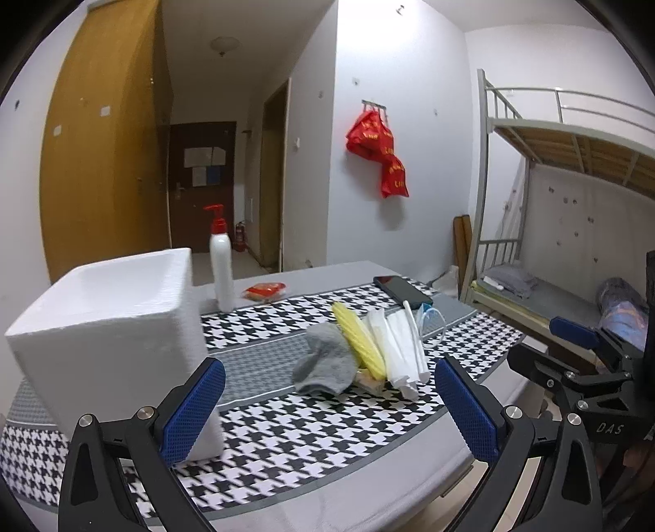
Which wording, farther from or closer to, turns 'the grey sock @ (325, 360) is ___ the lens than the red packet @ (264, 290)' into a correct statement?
Closer to.
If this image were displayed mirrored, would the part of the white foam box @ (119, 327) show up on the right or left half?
Right.
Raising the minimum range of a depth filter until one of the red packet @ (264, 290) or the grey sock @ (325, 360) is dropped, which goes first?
The grey sock.
